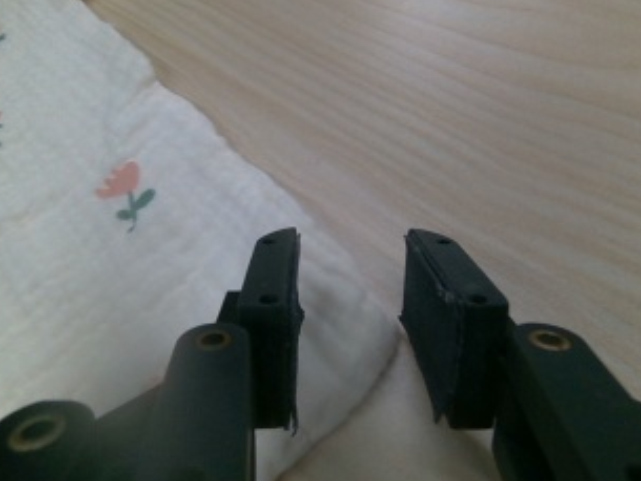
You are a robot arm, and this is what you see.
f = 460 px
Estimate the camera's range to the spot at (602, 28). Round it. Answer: 15 centimetres
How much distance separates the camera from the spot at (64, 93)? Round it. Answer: 19 centimetres
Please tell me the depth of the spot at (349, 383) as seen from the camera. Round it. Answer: 11 centimetres
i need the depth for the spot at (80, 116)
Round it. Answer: 18 centimetres
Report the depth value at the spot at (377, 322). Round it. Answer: 11 centimetres
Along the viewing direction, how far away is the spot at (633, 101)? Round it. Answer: 13 centimetres
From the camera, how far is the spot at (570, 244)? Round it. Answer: 11 centimetres
